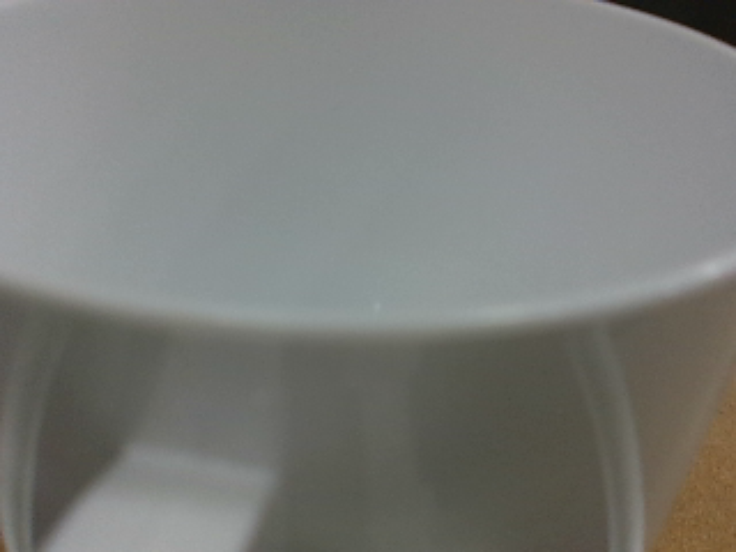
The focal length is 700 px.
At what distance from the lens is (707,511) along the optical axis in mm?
438

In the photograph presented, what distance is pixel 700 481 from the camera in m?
0.463

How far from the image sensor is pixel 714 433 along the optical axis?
0.505 m
